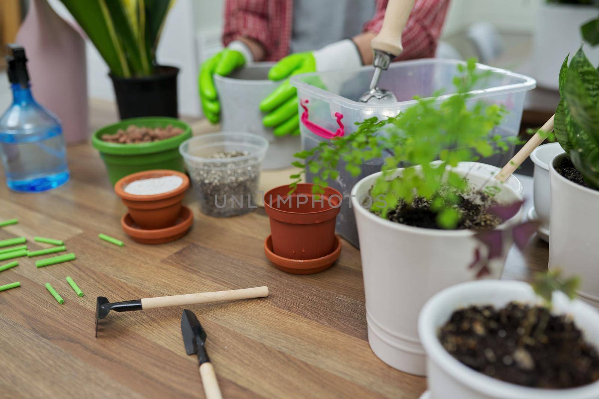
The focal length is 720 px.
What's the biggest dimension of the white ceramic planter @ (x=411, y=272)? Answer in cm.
Estimated 17.4 cm.
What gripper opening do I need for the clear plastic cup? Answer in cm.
Something like 10.3 cm.
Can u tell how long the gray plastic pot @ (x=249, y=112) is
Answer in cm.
14.6 cm, roughly.
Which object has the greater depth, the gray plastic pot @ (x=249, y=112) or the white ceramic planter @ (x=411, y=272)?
The gray plastic pot.
